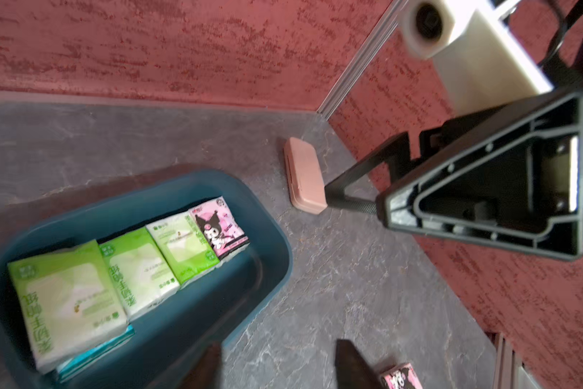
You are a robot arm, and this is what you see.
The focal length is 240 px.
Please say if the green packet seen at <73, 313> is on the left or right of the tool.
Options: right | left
left
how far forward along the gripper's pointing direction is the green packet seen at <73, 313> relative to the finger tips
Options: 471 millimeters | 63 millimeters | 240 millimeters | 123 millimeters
63 millimeters
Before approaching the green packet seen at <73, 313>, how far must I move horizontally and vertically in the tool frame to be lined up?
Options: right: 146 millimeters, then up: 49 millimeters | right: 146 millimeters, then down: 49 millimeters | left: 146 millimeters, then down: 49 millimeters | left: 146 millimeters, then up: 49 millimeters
left: 146 millimeters, then down: 49 millimeters
